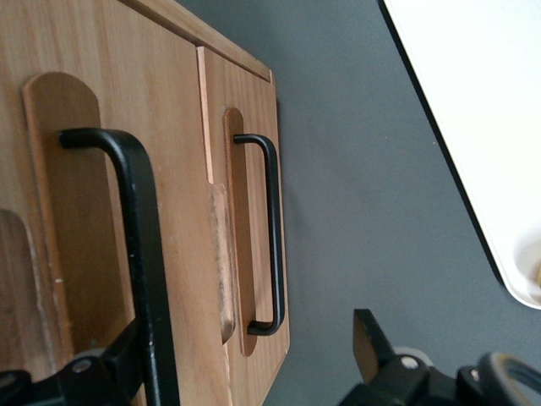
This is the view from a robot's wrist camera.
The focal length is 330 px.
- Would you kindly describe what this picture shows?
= A wrist or gripper camera looks at two light wooden panels with black bar handles, next to a plain grey surface and part of a white object with a dark edge, with black gripper parts along the bottom.
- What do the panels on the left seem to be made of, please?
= Light-coloured wood
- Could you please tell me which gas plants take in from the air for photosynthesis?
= Plants take in carbon dioxide for photosynthesis.
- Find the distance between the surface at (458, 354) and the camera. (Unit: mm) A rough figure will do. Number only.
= 357
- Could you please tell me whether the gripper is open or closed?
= The gripper is open, with its two fingers spread well apart.
